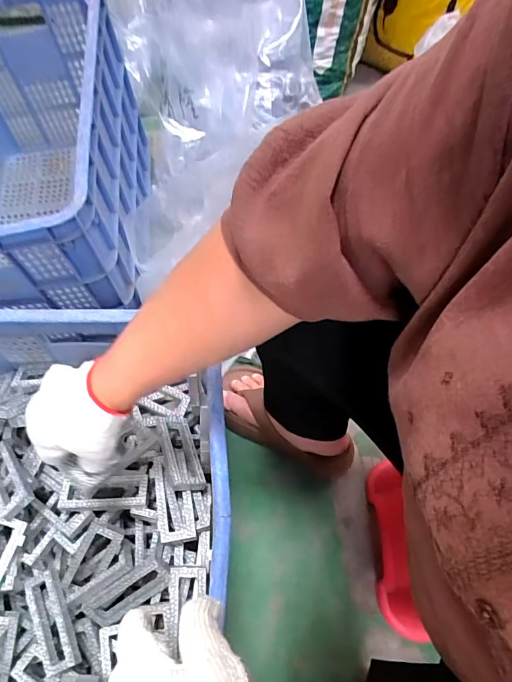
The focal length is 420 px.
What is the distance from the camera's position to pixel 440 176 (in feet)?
0.646

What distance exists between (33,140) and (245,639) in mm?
1050

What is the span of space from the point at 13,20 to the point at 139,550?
865 mm

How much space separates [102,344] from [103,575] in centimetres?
29.1

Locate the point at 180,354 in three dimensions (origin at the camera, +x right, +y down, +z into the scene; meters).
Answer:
(-0.062, 0.016, 0.333)

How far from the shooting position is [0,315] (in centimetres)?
47.9

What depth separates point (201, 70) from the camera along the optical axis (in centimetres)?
84.6

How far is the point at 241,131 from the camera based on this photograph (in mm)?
890

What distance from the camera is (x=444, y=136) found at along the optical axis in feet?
0.631

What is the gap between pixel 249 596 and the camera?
23.09 inches

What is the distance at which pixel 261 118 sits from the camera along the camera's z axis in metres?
0.894

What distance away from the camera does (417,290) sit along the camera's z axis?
0.229 meters

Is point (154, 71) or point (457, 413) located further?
point (154, 71)

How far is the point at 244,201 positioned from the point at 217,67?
2.258 ft

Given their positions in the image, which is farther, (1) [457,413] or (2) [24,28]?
(2) [24,28]

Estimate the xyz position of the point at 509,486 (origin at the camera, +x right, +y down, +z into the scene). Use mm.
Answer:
(102, 62, 171)

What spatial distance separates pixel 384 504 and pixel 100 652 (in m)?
0.448

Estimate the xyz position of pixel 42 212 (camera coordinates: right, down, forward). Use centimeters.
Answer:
(-44.8, -24.6, 91.1)

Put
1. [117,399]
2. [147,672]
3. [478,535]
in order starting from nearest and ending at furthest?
[478,535]
[147,672]
[117,399]

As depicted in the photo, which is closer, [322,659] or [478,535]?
[478,535]

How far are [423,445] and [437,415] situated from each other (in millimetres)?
19

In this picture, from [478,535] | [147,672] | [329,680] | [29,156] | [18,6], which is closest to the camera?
[478,535]

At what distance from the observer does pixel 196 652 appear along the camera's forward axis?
0.210m
